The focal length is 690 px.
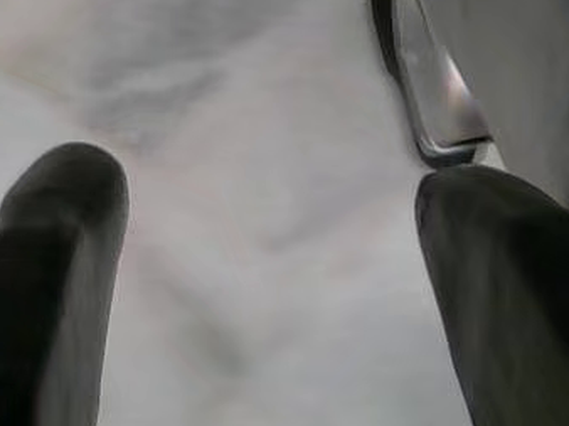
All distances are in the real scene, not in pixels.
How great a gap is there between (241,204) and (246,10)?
0.600ft

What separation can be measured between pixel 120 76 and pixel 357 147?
0.751ft

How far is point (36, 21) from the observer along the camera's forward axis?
0.610 m

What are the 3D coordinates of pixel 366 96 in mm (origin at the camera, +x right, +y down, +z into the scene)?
(73, -104, 617)

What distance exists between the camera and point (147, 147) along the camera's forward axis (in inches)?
25.49

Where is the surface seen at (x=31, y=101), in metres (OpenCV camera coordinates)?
(-0.245, -0.107, 0.644)

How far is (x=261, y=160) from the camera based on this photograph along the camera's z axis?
0.647 metres

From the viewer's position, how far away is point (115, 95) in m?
0.631

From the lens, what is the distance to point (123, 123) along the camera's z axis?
2.104 feet

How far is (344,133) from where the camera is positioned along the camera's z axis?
0.632m

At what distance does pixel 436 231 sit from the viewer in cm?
10.5

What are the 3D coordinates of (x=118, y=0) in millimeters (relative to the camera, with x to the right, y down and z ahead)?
(-148, -190, 596)

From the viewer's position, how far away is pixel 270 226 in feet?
2.202

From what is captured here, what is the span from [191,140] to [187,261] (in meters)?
0.124

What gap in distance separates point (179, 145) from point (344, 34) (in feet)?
0.603

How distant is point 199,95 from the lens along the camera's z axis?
2.057ft
